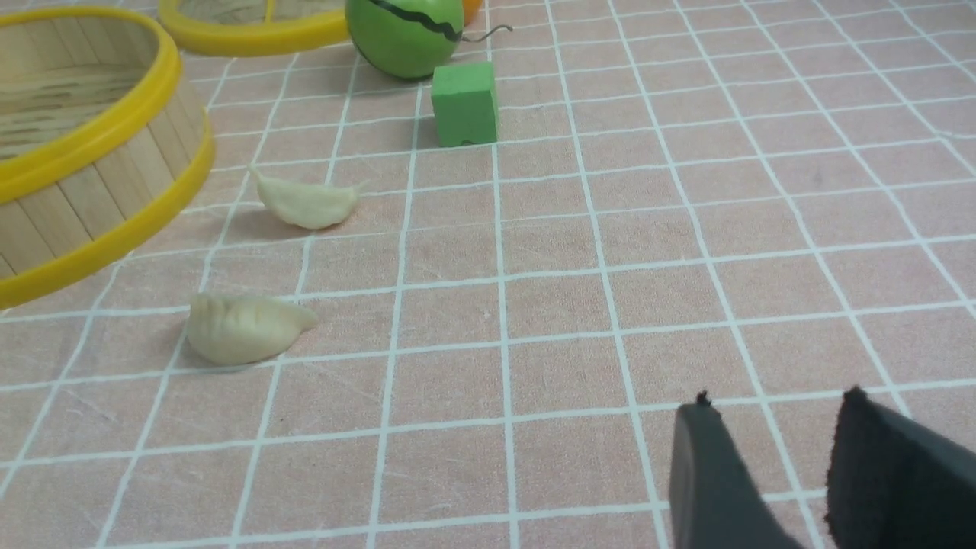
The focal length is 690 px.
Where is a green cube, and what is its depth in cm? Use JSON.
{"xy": [464, 104], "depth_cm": 39.5}
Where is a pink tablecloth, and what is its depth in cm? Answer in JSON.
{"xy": [686, 228], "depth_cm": 34.1}
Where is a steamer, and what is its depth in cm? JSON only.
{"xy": [76, 199], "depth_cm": 33.4}
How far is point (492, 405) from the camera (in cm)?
27.4
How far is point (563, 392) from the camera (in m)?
0.276
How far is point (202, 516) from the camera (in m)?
0.249
